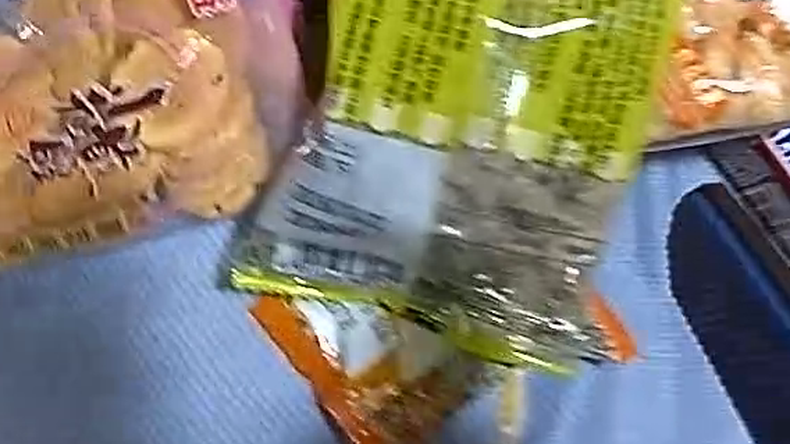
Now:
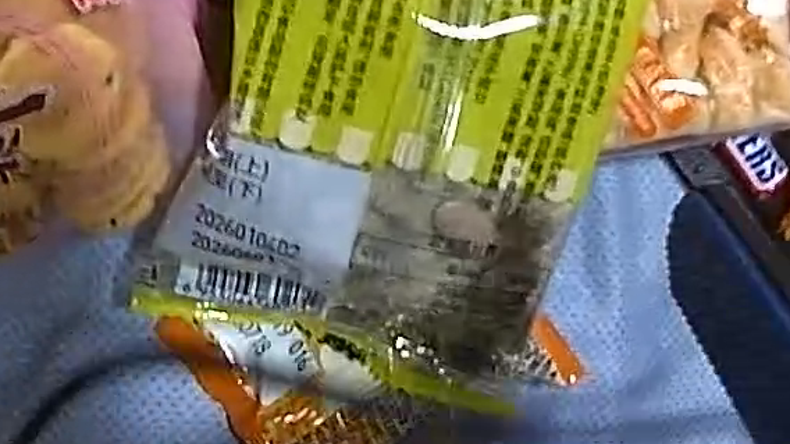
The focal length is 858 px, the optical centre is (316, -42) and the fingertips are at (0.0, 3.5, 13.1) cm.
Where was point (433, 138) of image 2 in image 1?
[501, 122]
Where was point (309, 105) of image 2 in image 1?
[394, 93]
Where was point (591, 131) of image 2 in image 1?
[638, 117]
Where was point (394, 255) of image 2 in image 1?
[468, 225]
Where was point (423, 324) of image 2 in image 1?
[492, 294]
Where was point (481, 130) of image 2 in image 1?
[542, 115]
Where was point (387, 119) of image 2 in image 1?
[462, 105]
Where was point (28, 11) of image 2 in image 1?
[151, 17]
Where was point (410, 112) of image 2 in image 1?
[482, 99]
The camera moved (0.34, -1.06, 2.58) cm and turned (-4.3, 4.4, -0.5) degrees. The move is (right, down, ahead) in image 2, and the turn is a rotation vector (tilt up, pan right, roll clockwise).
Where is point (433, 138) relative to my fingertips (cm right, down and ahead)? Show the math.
Same point in image 1: (501, 122)
Lens distortion: small
With the camera's turn undone = (501, 122) rotated by (4.3, -4.4, 0.5) degrees = (430, 56)
Disparity in y = 56 - 138 = -82 px
Pixels from centre = 56 - (-42) = 98 px
Depth = (focal length * move down - pixels from centre * move ahead) / disparity = (858 * (-1.06) - 98 * 2.58) / (-82) = (-909.48 - 252.84) / (-82) = -1162.32 / (-82) = 14.2 cm
Right of the camera = (x - centre x) * depth / focal length = (433 - 316) * 14.2 / 858 = 1.9 cm
Down from the camera = (y - centre y) * depth / focal length = (138 - (-42)) * 14.2 / 858 = 3.0 cm
Offset = (right, down, depth) - fingertips = (1.9, 3.0, 14.2) - (0.0, 3.5, 13.1) = (1.9, -0.5, 1.1) cm
If I closed now, would that point be between the fingertips? maybe
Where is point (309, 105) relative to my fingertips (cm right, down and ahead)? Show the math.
Same point in image 1: (394, 93)
Lens distortion: small
With the camera's turn undone = (394, 93) rotated by (4.3, -4.4, 0.5) degrees = (327, 28)
Disparity in y = 28 - 105 = -77 px
Pixels from centre = 28 - (-42) = 70 px
Depth = (focal length * move down - pixels from centre * move ahead) / disparity = (858 * (-1.06) - 70 * 2.58) / (-77) = (-909.48 - 180.6) / (-77) = -1090.08 / (-77) = 14.2 cm
Right of the camera = (x - centre x) * depth / focal length = (309 - 316) * 14.2 / 858 = -0.1 cm
Down from the camera = (y - centre y) * depth / focal length = (105 - (-42)) * 14.2 / 858 = 2.4 cm
Offset = (right, down, depth) - fingertips = (-0.1, 2.4, 14.2) - (0.0, 3.5, 13.1) = (-0.1, -1.1, 1.1) cm
If I closed now, would that point be between the fingertips? maybe
